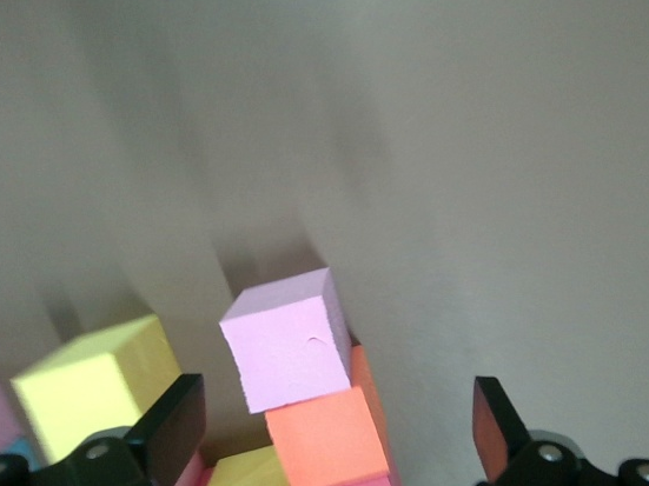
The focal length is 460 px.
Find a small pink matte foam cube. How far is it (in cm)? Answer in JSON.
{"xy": [286, 335], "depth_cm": 24.9}
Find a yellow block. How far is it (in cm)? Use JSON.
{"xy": [100, 380], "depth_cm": 25.8}
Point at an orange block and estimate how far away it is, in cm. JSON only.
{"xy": [329, 441], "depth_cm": 26.2}
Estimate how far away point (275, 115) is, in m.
0.293
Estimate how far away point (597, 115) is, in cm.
29.6
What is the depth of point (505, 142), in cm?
29.9
